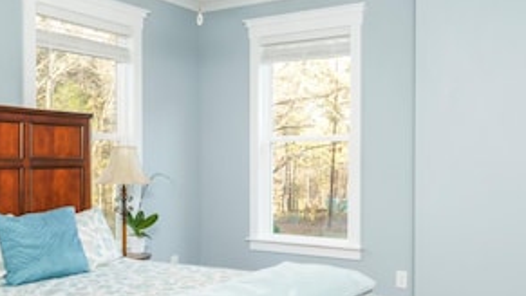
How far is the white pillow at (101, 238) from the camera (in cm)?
344.7
